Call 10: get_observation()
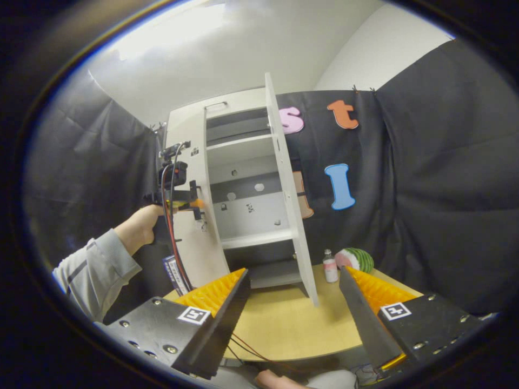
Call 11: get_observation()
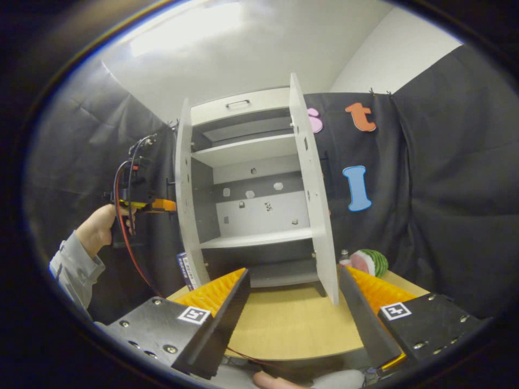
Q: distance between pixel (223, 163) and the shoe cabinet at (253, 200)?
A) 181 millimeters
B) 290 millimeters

B

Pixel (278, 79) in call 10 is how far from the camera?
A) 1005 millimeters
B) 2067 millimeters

B

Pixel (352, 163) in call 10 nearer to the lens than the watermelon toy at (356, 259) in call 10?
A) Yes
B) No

B

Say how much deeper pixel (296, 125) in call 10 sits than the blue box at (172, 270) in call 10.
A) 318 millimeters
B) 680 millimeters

A

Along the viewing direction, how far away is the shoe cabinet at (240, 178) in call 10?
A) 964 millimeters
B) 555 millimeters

A

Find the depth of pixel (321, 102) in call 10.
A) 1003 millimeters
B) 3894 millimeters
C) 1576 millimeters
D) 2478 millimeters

A

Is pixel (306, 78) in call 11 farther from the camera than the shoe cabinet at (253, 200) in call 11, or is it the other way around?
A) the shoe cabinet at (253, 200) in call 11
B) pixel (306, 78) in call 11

B

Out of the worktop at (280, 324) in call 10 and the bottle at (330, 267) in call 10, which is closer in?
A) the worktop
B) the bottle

A

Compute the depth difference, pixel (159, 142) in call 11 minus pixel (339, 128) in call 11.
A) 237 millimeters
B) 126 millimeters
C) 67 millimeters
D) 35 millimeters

A

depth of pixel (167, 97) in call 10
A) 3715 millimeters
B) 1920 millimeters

B

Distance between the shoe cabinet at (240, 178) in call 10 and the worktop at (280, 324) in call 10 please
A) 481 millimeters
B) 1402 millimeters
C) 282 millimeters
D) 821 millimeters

D

